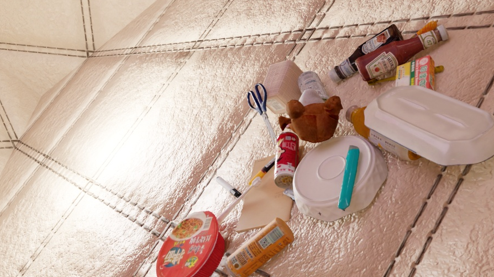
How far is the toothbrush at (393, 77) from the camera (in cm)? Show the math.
Edge pixels: (369, 84), (444, 68)
Physical span across the line of sight ≈ 16.9 cm
Span in the image = √((444 - 369)² + (84 - 68)²) = 77 px
Focal length ≈ 510 px
Distance = focal length · physical span / span in the image = 510 · 16.9 / 77 = 111.9 cm
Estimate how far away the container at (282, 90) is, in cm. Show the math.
Edge pixels: (282, 61), (282, 114)
Physical span across the line of sight ≈ 14.0 cm
Span in the image = 114 - 61 = 53 px
Distance = focal length · physical span / span in the image = 510 · 14.0 / 53 = 134.7 cm
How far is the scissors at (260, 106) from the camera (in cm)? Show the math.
Edge pixels: (261, 83), (274, 143)
Physical span across the line of sight ≈ 15.7 cm
Span in the image = √((274 - 261)² + (143 - 83)²) = 61 px
Distance = focal length · physical span / span in the image = 510 · 15.7 / 61 = 131.3 cm
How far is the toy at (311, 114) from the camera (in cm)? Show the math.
Edge pixels: (279, 116), (334, 132)
Physical span across the line of sight ≈ 12.6 cm
Span in the image = √((334 - 279)² + (132 - 116)²) = 57 px
Distance = focal length · physical span / span in the image = 510 · 12.6 / 57 = 112.7 cm
